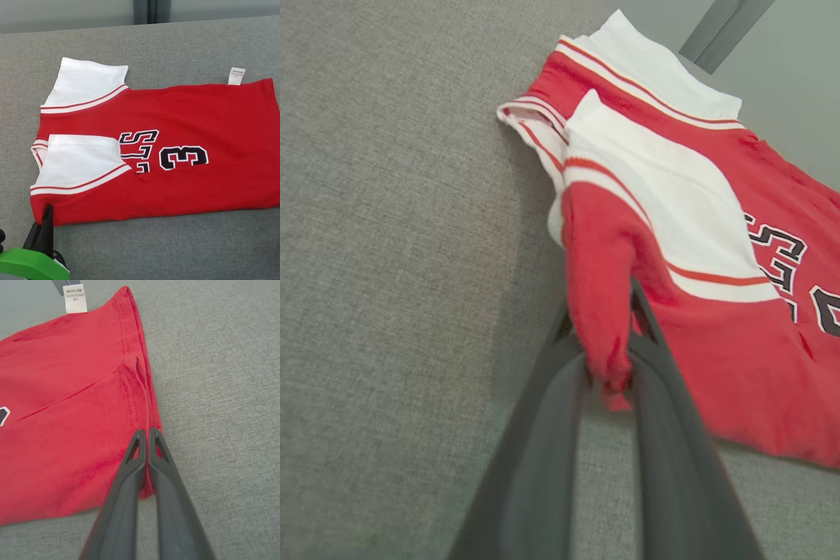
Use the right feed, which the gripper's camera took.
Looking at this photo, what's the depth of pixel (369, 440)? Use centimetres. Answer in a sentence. Pixel (369, 440) appears at a camera distance of 12.6 centimetres.
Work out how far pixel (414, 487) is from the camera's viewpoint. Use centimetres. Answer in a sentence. From where the picture was taken, pixel (414, 487) is about 12.6 centimetres away.
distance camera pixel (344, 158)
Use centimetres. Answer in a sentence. Looking through the camera, pixel (344, 158) is about 15.5 centimetres away.
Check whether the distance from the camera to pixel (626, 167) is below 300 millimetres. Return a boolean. true
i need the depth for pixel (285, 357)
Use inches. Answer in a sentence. In camera coordinates, pixel (285, 357) has a depth of 4.9 inches.
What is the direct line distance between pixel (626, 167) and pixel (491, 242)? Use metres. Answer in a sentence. The distance of pixel (626, 167) from pixel (491, 242) is about 0.082 metres.
